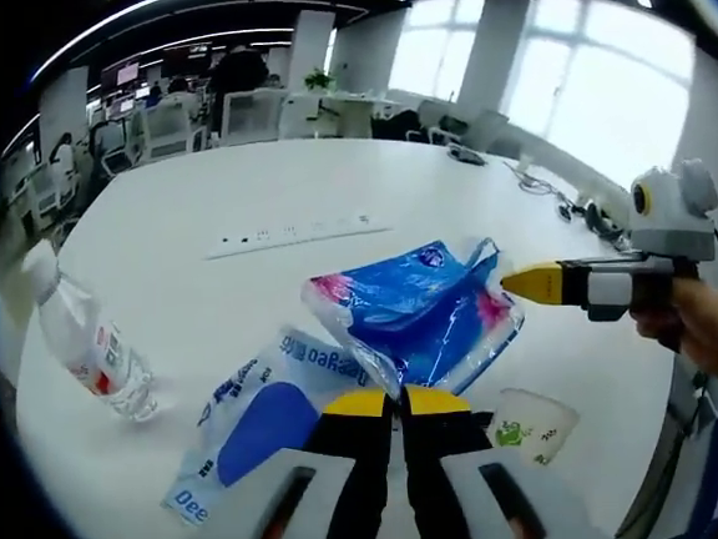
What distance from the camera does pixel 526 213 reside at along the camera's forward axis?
0.609 m

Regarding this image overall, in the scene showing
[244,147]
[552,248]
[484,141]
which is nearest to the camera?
[552,248]

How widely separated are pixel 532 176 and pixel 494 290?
4.027 feet

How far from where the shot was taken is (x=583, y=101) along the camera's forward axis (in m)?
1.219

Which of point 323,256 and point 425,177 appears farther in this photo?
point 425,177

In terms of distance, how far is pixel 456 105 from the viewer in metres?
2.490

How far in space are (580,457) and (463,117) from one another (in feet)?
9.946

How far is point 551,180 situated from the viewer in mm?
1117

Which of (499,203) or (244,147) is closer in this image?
(499,203)

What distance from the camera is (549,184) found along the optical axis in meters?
0.976

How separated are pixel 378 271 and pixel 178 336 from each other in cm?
23.6

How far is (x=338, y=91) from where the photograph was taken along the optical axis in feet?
9.974

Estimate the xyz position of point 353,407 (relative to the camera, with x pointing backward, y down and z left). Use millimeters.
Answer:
(-89, 51, 3)

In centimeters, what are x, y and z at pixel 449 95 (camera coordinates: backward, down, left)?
(-261.6, -217.7, -105.3)

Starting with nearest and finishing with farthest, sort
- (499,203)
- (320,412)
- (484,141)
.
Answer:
1. (320,412)
2. (499,203)
3. (484,141)

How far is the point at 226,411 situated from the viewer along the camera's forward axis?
0.183 meters

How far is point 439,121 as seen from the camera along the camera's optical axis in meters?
2.249

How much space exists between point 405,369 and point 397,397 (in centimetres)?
1.5

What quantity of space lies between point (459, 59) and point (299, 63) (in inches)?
131.20

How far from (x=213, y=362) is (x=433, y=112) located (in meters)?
2.886

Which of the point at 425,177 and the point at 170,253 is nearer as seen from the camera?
the point at 170,253

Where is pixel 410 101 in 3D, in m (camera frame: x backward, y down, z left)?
(-3.271, -2.481, -0.693)

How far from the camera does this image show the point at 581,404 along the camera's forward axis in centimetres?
20.1
